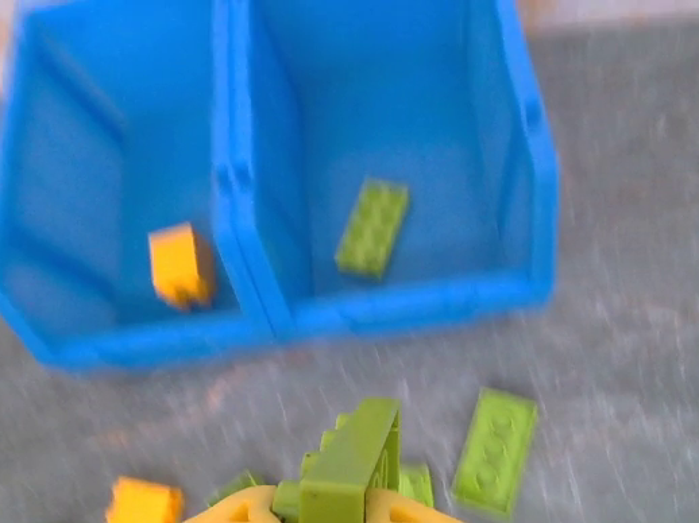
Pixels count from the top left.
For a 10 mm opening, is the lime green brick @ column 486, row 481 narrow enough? No
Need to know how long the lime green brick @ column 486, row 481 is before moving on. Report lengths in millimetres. close to 66 mm
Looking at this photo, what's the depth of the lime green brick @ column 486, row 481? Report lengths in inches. It's 11.5 in away.
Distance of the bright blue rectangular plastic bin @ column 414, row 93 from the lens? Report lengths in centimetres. The depth is 38.8 cm.
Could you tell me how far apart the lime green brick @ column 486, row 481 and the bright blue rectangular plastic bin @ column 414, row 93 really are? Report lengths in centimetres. Estimated: 27.6 cm.
